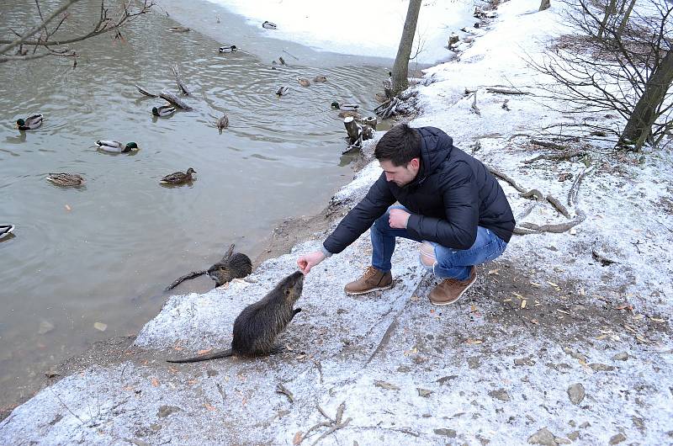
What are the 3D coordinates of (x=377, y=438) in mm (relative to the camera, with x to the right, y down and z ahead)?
(252, 1328, 2736)

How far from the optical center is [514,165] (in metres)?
6.40

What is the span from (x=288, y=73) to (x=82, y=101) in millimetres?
5927

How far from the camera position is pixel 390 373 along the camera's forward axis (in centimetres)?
329

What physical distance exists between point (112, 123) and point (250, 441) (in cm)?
895

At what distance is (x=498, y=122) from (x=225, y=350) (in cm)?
704

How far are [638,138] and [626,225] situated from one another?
193 centimetres

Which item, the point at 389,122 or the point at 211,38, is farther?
the point at 211,38

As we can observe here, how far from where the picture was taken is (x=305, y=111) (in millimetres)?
11242

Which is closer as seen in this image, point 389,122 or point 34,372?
point 34,372

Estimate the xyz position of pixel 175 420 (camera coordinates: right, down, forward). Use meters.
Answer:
(-1.13, 1.38, 3.10)

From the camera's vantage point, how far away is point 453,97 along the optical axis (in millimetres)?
11336

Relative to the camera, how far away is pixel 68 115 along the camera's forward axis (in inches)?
384

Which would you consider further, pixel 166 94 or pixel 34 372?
pixel 166 94

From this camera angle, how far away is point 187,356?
12.5ft

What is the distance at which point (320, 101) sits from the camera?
39.5ft

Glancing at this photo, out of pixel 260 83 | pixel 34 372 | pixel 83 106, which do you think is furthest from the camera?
pixel 260 83

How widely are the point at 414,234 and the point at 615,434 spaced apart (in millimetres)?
1758

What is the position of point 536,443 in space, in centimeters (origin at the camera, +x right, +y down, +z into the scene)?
(120, 133, 266)

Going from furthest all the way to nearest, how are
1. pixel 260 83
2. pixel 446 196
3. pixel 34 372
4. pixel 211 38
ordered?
pixel 211 38
pixel 260 83
pixel 34 372
pixel 446 196

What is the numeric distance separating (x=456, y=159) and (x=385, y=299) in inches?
61.5

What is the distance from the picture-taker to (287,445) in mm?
2785

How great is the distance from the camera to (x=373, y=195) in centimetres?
351
